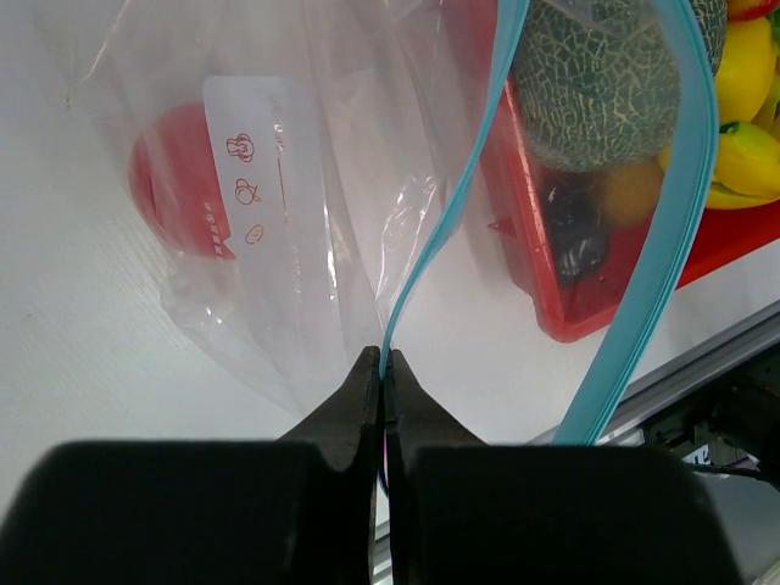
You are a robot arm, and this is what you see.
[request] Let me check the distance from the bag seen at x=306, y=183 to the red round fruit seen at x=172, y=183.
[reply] roughly 8.0 centimeters
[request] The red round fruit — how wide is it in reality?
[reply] Around 5.1 centimeters, I'd say.
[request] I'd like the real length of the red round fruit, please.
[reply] Estimated 8.1 centimeters.
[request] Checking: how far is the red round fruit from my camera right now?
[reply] I'd estimate 28.2 centimeters.
